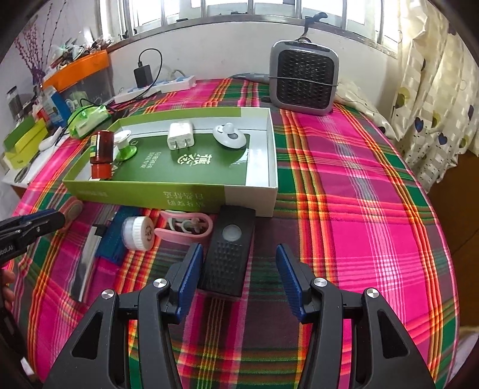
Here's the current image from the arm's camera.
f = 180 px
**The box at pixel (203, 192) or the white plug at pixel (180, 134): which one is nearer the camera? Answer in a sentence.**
Checking the box at pixel (203, 192) against the white plug at pixel (180, 134), the one with less depth is the box.

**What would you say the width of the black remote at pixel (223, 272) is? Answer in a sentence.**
In reality, the black remote at pixel (223, 272) is 2.5cm wide.

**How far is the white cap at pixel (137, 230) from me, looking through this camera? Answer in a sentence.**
The z-distance from the camera to the white cap at pixel (137, 230) is 11.7cm.

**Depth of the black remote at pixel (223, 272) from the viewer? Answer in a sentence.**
The black remote at pixel (223, 272) appears at a camera distance of 10.4cm.

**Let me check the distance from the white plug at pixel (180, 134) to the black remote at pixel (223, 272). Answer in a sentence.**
In the real scene, the white plug at pixel (180, 134) and the black remote at pixel (223, 272) are separated by 16.9cm, point to point.

